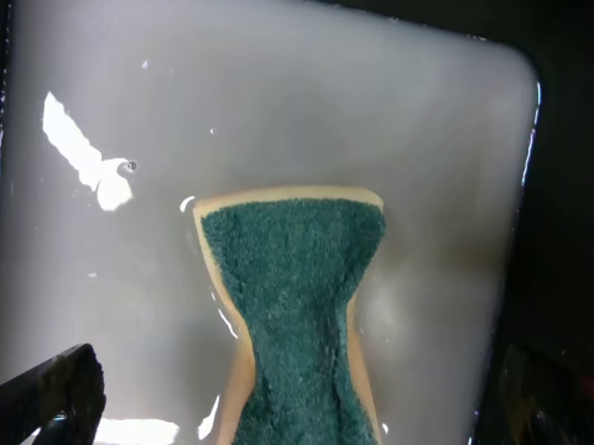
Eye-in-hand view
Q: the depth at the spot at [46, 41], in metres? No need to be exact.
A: 0.12
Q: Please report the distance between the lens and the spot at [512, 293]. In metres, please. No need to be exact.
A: 0.14
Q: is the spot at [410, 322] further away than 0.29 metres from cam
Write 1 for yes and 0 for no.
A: 0
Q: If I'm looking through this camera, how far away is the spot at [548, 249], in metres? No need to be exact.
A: 0.13
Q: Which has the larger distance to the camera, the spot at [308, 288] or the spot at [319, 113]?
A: spot at [319, 113]
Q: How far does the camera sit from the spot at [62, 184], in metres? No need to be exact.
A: 0.13
